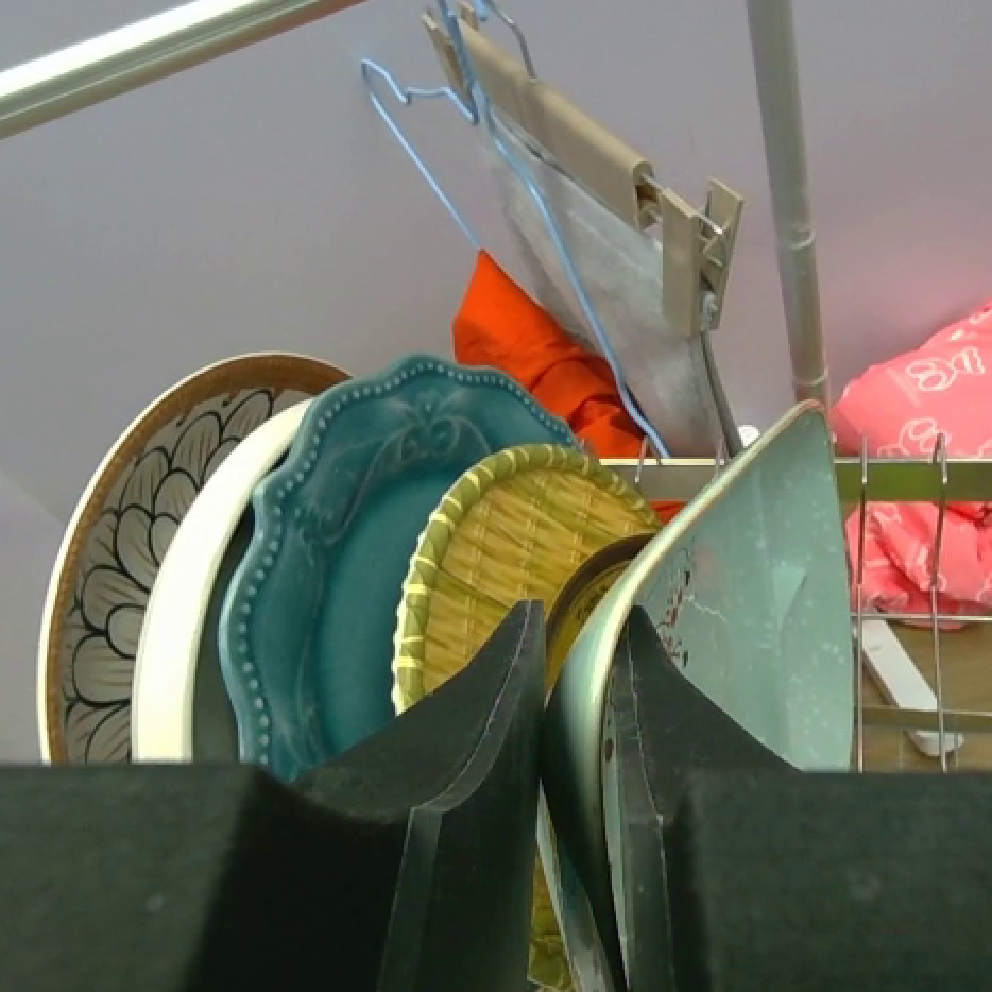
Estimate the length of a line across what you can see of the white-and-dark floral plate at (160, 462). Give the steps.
True span ≈ 13.0 cm
Edge pixels: (40, 740), (262, 353)
Apparent span = √((262 − 40)² + (740 − 353)²) = 446 px
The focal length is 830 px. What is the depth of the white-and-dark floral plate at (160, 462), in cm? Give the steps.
Depth = focal length × true span ÷ apparent span = 830 × 13.0 ÷ 446 = 24.2 cm
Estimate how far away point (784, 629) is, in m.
0.264
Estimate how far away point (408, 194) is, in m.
0.615
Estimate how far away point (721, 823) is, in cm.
3.3
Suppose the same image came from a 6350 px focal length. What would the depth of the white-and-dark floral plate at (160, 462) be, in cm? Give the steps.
Depth = focal length × true span ÷ apparent span = 6350 × 13.0 ÷ 446 = 185.1 cm
